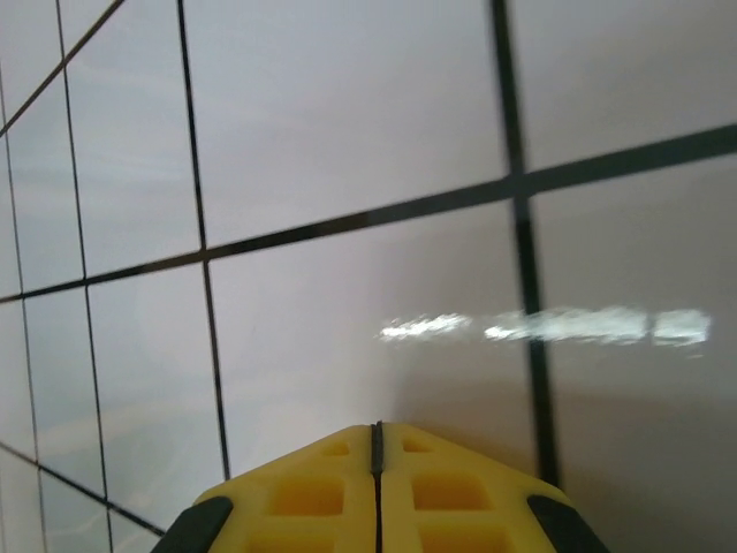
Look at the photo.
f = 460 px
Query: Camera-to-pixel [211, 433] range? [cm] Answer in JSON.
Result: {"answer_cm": 14.5}
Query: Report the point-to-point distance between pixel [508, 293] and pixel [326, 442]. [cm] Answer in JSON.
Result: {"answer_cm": 4.2}
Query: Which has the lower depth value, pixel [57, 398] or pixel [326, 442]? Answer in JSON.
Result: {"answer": "pixel [326, 442]"}
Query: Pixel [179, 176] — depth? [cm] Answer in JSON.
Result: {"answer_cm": 14.7}
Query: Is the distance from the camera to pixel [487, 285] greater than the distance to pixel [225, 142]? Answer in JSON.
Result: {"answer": false}
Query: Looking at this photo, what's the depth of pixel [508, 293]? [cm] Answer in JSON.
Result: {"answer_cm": 8.1}
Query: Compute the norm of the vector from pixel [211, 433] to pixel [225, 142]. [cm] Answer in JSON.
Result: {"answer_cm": 9.0}
